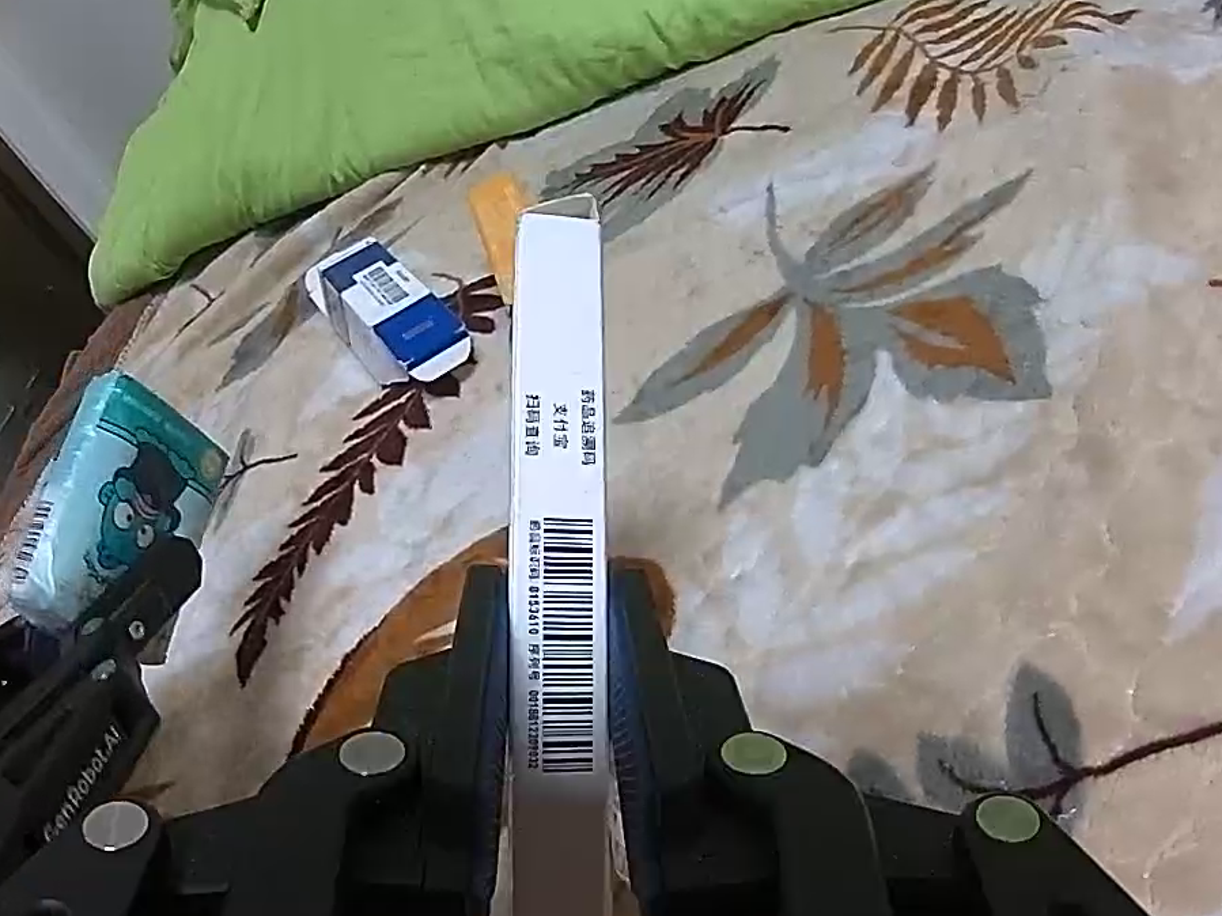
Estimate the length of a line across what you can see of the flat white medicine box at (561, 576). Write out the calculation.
Actual span ≈ 1.4 cm
Opposite edges: (507, 576), (608, 576)
Apparent span = 608 - 507 = 101 px
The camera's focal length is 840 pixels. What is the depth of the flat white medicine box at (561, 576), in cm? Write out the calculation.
Depth = focal length × actual span / apparent span = 840 × 1.4 / 101 = 11.6 cm
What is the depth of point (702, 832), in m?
0.073
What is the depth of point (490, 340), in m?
0.387
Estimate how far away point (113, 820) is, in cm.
6.6
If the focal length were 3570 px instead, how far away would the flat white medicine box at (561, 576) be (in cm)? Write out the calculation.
Depth = focal length × actual span / apparent span = 3570 × 1.4 / 101 = 49.5 cm
